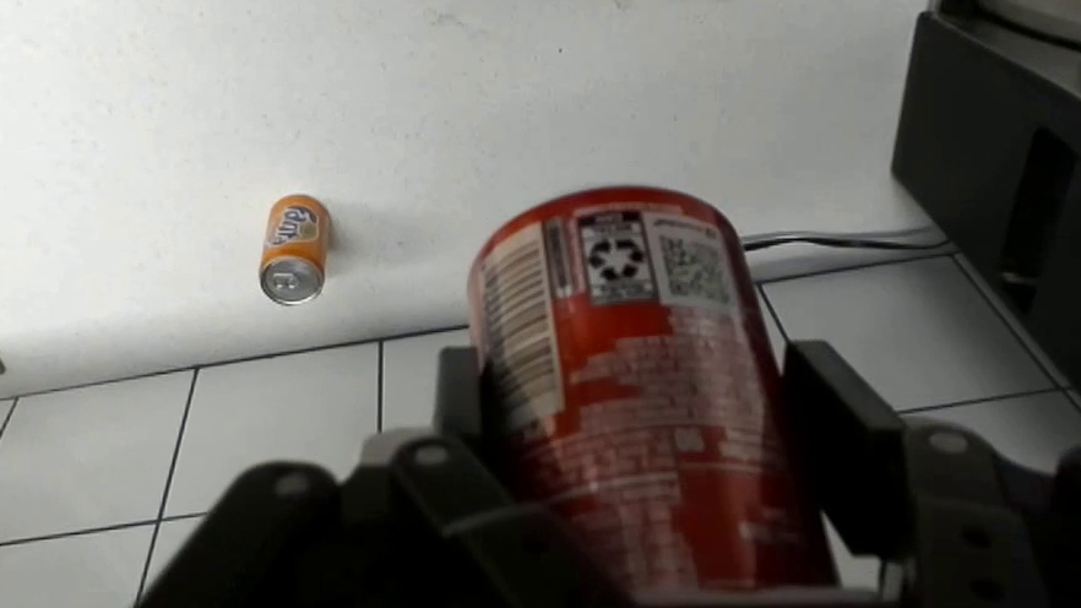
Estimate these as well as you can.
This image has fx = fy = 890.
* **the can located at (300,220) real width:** 5.5 centimetres
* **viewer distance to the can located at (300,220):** 81.3 centimetres
